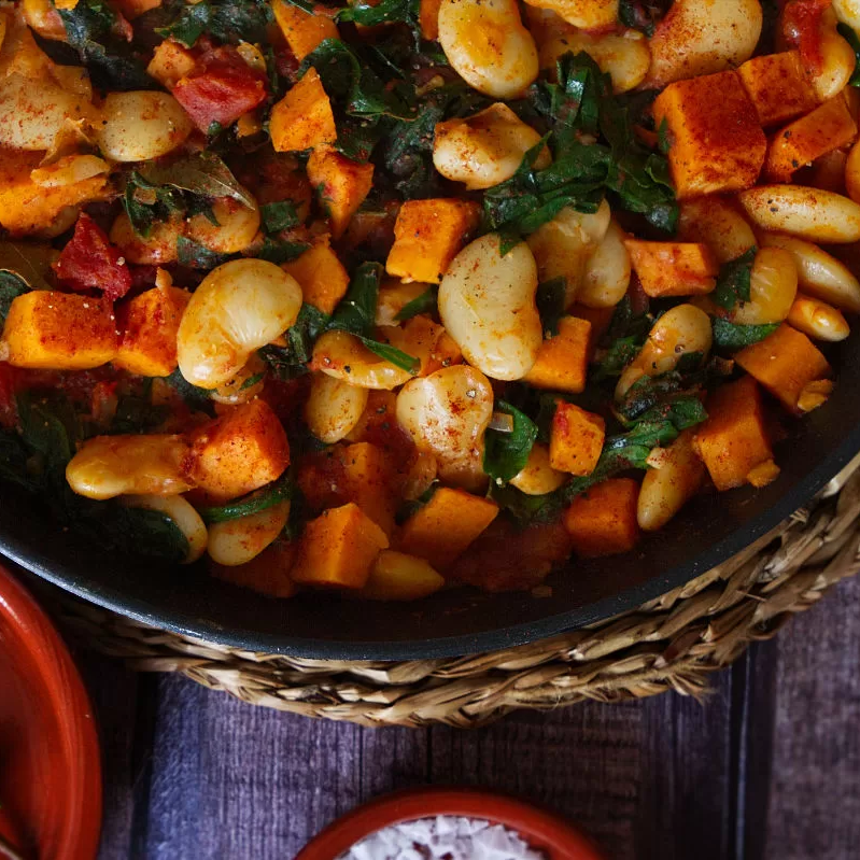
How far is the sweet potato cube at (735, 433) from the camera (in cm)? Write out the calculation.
Endpoints: (732, 382), (758, 487)
True size ≈ 2.4 cm
Size in pixels = √((758 - 732)² + (487 - 382)²) = 108 px
Focal length ≈ 2870 px
Depth = focal length · true size / size in pixels = 2870 · 2.4 / 108 = 63.8 cm
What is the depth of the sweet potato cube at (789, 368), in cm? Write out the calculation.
Endpoints: (751, 345), (821, 404)
True size ≈ 2.0 cm
Size in pixels = √((821 - 751)² + (404 - 345)²) = 92 px
Depth = focal length · true size / size in pixels = 2870 · 2.0 / 92 = 62.4 cm
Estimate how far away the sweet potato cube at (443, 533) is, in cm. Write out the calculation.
Endpoints: (473, 494), (417, 556)
True size ≈ 1.8 cm
Size in pixels = √((473 - 417)² + (556 - 494)²) = 84 px
Depth = focal length · true size / size in pixels = 2870 · 1.8 / 84 = 61.5 cm
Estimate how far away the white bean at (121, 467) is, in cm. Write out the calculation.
Endpoints: (66, 470), (186, 462)
True size ≈ 2.6 cm
Size in pixels = √((186 - 66)² + (470 - 462)²) = 120 px
Depth = focal length · true size / size in pixels = 2870 · 2.6 / 120 = 62.2 cm
